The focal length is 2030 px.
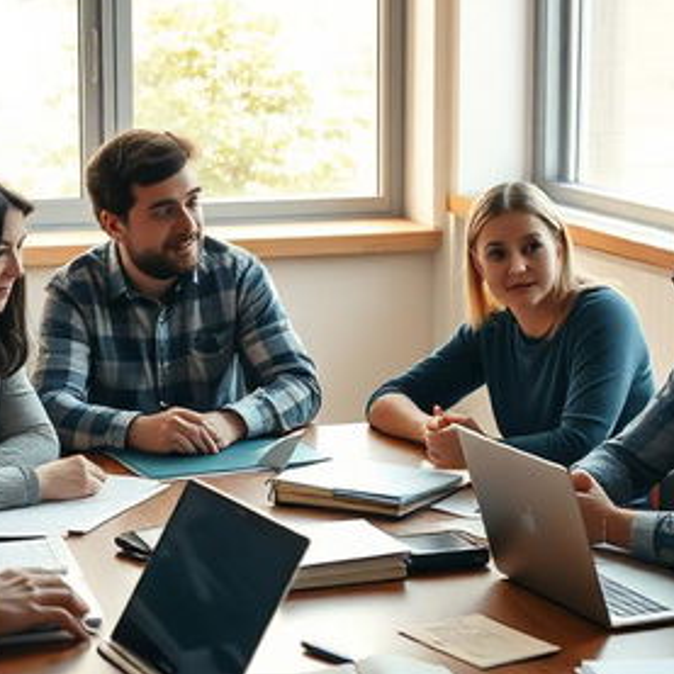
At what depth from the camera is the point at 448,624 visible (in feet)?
8.58

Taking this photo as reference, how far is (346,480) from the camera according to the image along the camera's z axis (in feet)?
10.8

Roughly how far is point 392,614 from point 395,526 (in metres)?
0.45

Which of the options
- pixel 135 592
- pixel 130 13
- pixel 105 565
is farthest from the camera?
pixel 130 13

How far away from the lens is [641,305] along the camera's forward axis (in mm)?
5210

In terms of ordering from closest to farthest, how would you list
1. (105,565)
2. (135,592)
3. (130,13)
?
(135,592) < (105,565) < (130,13)

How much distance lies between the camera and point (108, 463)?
3651 mm

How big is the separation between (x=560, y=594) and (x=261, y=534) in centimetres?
60

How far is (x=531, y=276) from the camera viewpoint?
379 cm

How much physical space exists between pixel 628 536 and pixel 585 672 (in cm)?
53

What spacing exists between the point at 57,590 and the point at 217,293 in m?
1.62

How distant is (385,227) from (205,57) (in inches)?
29.1

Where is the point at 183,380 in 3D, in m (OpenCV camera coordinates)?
(-0.31, 0.09, 4.11)

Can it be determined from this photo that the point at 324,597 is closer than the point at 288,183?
Yes

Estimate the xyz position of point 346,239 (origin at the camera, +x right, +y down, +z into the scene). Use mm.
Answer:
(29, -286, 5963)

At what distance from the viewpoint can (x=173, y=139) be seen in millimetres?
4069

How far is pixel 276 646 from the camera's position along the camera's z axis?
2.53m

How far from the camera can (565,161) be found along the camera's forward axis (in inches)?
237

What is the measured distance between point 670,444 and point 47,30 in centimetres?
306

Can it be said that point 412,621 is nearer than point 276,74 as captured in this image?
Yes

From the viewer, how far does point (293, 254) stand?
592 cm

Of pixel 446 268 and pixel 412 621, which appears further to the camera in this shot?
pixel 446 268

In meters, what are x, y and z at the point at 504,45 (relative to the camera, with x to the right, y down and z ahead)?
(0.50, -0.86, 5.98)
